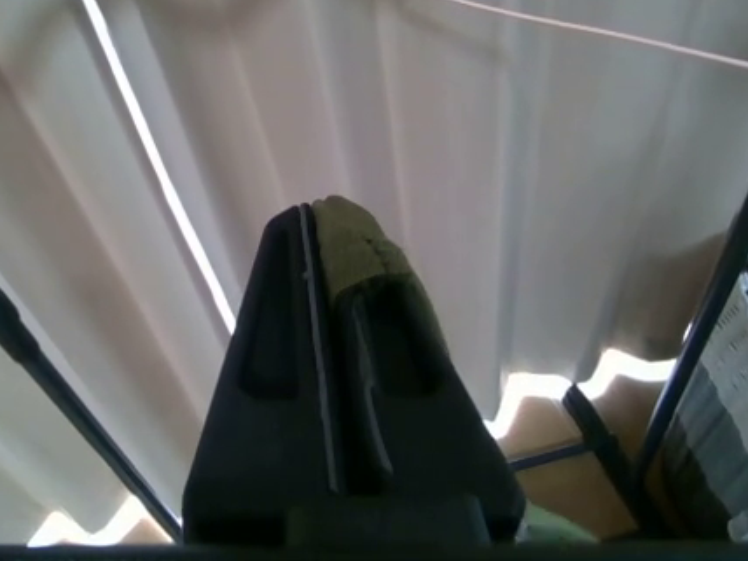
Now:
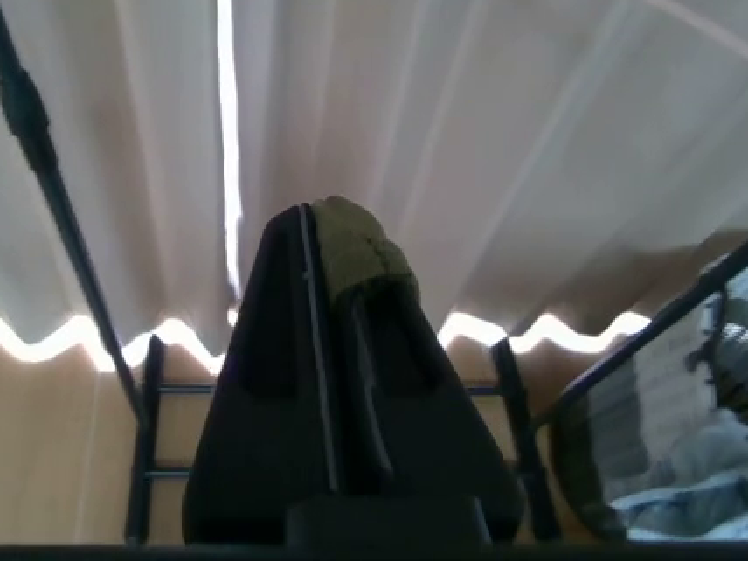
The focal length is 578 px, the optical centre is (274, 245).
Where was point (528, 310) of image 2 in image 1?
[582, 349]
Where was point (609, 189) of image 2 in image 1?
[600, 208]
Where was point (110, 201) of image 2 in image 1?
[125, 366]
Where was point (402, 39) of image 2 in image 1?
[329, 139]
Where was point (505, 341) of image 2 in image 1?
[574, 390]
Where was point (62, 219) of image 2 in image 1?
[60, 399]
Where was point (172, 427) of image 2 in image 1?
out of view
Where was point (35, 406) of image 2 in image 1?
out of view
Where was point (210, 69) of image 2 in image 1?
[167, 220]
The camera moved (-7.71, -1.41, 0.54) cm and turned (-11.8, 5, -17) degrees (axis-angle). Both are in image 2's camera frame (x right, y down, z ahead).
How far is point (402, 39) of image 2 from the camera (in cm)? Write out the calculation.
In image 1: (329, 139)
Lens distortion: small
With the camera's turn undone = (329, 139) rotated by (11.8, -5, 17) degrees = (329, 27)
Disparity in x = 329 - 402 = -73 px
Pixels from centre = 329 - 274 = 55 px
Depth = (focal length * move right - pixels from centre * move ahead) / disparity = (578 * (-7.71) - 55 * 0.54) / (-73) = (-4456.38 - 29.7) / (-73) = -4486.08 / (-73) = 61.5 cm
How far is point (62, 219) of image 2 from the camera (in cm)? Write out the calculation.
In image 1: (60, 399)
Lens distortion: small
With the camera's turn undone = (60, 399) rotated by (11.8, -5, 17) degrees = (-13, 205)
Disparity in x = -13 - 62 = -75 px
Pixels from centre = -13 - 274 = -287 px
Depth = (focal length * move right - pixels from centre * move ahead) / disparity = (578 * (-7.71) - (-287) * 0.54) / (-75) = (-4456.38 - (-154.98)) / (-75) = -4301.4 / (-75) = 57.4 cm
